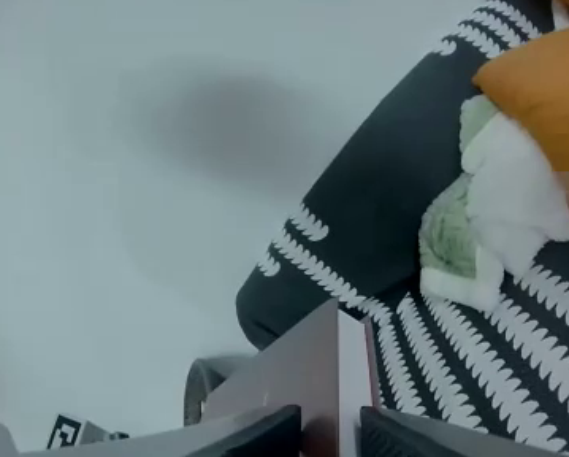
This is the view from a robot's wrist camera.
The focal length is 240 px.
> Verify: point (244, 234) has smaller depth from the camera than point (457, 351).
no
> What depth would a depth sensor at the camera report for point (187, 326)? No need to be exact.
around 68 centimetres
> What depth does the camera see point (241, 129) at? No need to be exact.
around 55 centimetres
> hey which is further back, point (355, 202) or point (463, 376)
point (355, 202)
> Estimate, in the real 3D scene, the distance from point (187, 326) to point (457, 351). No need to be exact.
around 70 centimetres
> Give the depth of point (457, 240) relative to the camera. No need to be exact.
around 34 centimetres
